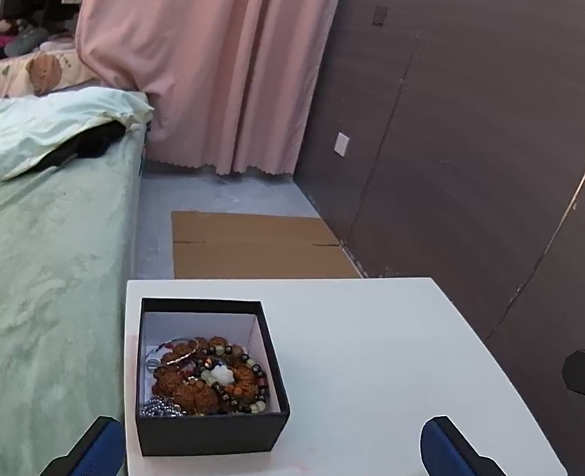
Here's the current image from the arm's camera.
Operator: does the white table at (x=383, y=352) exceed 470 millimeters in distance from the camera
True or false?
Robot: False
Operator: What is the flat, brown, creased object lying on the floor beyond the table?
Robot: It appears to be a flattened piece of cardboard.
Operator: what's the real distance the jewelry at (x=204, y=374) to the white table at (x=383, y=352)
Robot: From the jewelry at (x=204, y=374) to the white table at (x=383, y=352) it is 210 millimeters.
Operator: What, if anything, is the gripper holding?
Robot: The gripper is not holding anything.
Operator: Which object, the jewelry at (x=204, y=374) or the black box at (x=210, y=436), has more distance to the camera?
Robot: Between the jewelry at (x=204, y=374) and the black box at (x=210, y=436), the one lying at greater depth is the jewelry.
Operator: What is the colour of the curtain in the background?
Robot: The curtain is pink.
